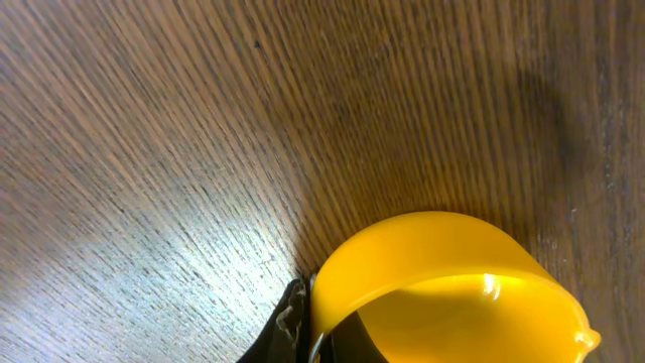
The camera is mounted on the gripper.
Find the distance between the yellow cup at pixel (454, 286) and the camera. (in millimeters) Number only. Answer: 104
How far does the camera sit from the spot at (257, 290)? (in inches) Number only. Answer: 4.1
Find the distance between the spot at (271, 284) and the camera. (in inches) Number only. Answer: 4.0
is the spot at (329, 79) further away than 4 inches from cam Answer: No
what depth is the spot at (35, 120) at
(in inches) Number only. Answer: 3.0
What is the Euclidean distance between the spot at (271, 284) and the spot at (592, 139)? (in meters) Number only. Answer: 0.097
